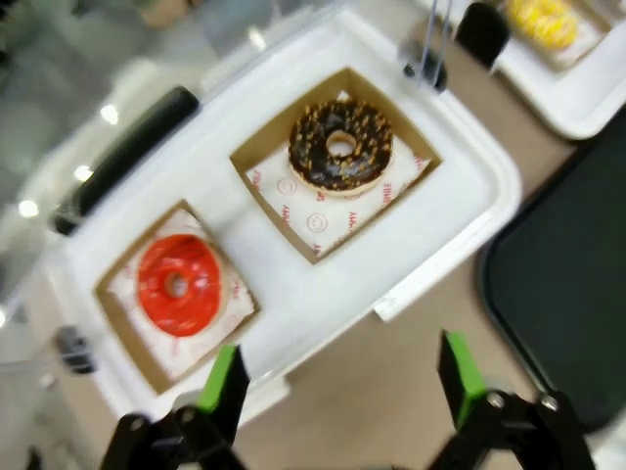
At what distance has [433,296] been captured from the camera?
30.0 centimetres

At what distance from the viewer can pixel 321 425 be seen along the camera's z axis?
29.8 centimetres

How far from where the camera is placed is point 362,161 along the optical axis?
28.4 cm

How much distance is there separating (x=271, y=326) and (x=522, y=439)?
0.834 feet

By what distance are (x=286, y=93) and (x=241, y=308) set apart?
0.221 m

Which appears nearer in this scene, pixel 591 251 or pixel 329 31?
pixel 591 251

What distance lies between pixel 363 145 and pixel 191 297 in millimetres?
195

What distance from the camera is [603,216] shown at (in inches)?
11.01

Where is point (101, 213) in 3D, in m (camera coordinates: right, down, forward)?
(-0.248, -0.031, 0.364)

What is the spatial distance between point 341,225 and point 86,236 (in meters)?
0.299

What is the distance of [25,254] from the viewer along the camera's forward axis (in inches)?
14.13

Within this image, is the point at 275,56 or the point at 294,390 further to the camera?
the point at 275,56

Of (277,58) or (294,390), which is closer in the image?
(294,390)

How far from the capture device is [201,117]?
0.361 metres

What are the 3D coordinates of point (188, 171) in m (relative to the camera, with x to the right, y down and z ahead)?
(-0.131, -0.072, 0.353)

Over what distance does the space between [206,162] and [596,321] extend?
0.434 meters

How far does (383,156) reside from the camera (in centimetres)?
28.8

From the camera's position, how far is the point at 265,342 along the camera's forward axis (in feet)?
1.025

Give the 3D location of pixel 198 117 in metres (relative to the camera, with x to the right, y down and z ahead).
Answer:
(-0.126, -0.135, 0.362)

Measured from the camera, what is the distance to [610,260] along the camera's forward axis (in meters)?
0.273

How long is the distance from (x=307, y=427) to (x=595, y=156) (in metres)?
0.406
